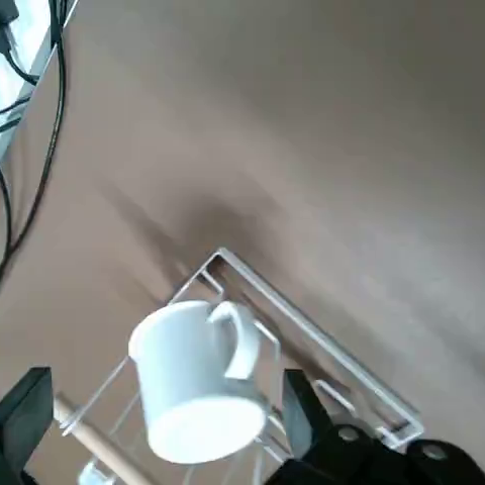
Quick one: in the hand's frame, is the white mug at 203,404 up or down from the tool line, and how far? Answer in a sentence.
Move 3.0cm down.

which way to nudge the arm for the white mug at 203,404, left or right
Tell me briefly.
Right, I think.

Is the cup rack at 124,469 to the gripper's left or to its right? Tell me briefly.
From what I can see, left.

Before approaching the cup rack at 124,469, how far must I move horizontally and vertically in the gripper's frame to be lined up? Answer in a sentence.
The gripper should go 2.9cm left and 7.9cm down.

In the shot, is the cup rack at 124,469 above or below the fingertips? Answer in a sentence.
The cup rack at 124,469 appears below the fingertips in the shot.

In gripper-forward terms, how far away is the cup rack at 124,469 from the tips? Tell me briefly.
Looks like 4.9cm.

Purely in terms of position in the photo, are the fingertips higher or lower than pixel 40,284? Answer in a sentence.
The fingertips are lower in the photo.

